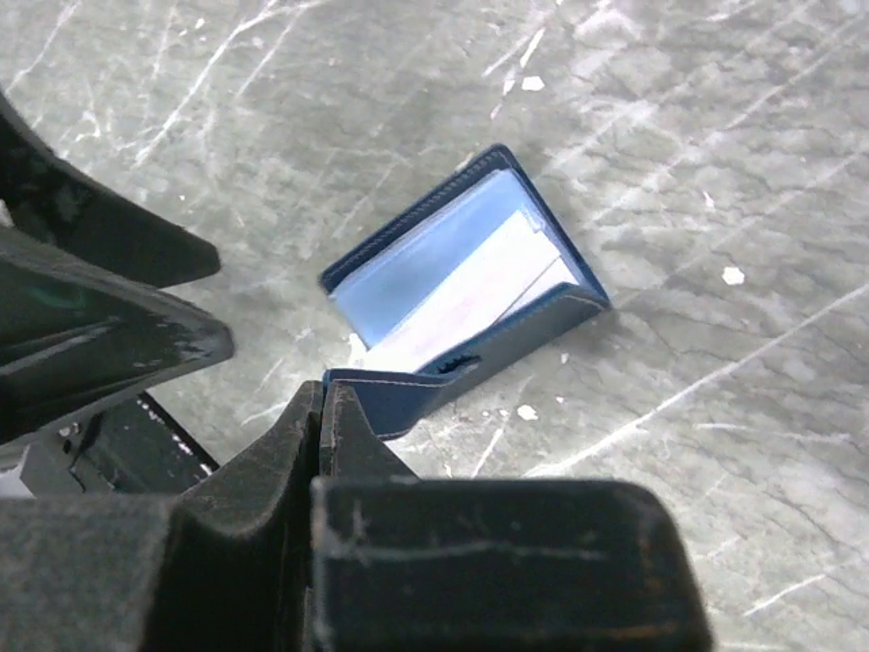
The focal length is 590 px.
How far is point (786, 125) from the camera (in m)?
0.209
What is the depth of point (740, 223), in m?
0.216
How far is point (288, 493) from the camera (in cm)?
8.0
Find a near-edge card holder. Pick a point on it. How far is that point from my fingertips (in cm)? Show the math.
Where the fingertips would meet: pixel (330, 397), depth ~ 14.9 cm
Near-edge card holder: pixel (467, 281), depth ~ 25.3 cm
Ahead = object depth - fingertip depth = 25.3 - 14.9 = 10.4 cm
Right of the fingertips ~ 5.5 cm
Down from the fingertips ~ -3.6 cm
Straight-line distance = sqrt(ahead**2 + right**2 + down**2) = sqrt(10.4**2 + 5.5**2 + (-3.6)**2) = 12.3 cm
